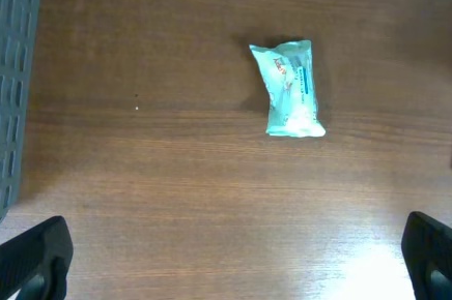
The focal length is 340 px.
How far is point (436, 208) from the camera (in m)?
0.46
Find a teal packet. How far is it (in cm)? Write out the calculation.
Position in the image: (285, 61)
Endpoints: (280, 45), (295, 137)
Apparent size = √((295 - 280)² + (137 - 45)²) = 93 px
True size ≈ 11.4 cm
Distance from the camera = focal length × true size / apparent size = 340 × 11.4 / 93 = 41.7 cm
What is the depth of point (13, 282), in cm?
7.2
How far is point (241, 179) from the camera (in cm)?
42.8
